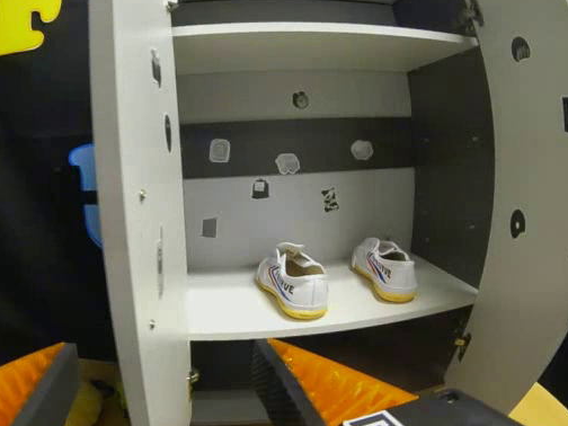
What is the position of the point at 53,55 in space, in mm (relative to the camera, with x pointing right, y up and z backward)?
(-529, 435, -656)

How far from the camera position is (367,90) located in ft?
2.33

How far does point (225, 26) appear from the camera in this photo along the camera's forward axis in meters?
0.41

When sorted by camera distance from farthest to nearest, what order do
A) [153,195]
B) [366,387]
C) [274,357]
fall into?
[153,195] → [274,357] → [366,387]

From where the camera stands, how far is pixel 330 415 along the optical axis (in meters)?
0.10

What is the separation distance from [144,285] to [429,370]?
625mm

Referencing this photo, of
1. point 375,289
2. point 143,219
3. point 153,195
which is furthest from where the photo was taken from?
point 375,289

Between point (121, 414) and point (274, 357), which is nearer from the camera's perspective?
point (274, 357)

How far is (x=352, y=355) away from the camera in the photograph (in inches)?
26.94

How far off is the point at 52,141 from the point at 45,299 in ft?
1.53

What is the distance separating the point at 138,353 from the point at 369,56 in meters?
0.61

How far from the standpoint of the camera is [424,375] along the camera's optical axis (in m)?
0.58

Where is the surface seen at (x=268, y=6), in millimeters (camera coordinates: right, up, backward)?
(3, 469, -628)

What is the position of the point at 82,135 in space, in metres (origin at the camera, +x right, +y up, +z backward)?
(-0.455, 0.201, -0.714)

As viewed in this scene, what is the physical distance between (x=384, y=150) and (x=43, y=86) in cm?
80.6

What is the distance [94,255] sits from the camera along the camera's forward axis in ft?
2.52

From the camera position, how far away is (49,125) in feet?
2.25

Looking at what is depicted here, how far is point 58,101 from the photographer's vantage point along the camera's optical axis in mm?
681

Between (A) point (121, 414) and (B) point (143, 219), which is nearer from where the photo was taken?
(B) point (143, 219)

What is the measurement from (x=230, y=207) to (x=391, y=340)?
0.48 meters

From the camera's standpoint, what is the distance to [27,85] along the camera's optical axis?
2.128 feet

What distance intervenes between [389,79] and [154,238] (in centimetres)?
66.8

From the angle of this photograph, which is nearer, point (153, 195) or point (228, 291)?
point (153, 195)
